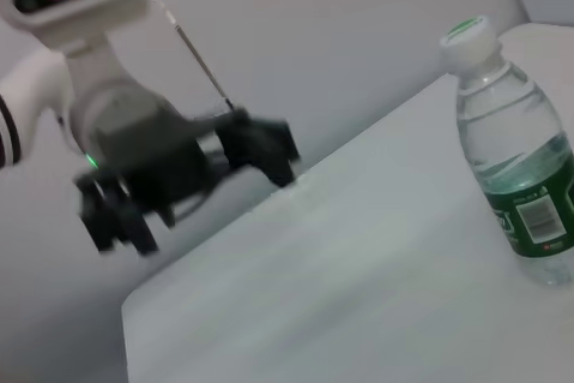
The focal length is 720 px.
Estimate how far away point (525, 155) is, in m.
0.43
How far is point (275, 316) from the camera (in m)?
0.65
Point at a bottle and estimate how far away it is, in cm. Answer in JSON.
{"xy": [526, 180], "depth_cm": 43.9}
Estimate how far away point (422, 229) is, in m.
0.63
